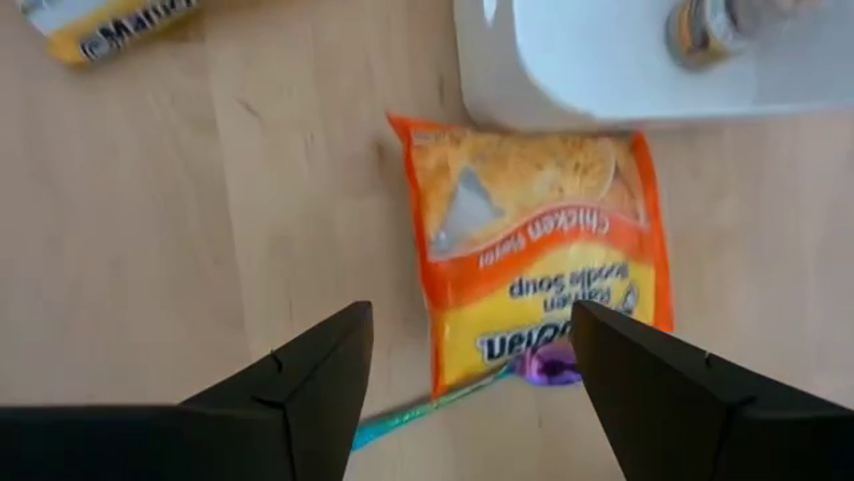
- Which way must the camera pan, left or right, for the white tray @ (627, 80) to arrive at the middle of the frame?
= right
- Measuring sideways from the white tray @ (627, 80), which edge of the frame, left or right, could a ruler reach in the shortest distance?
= right
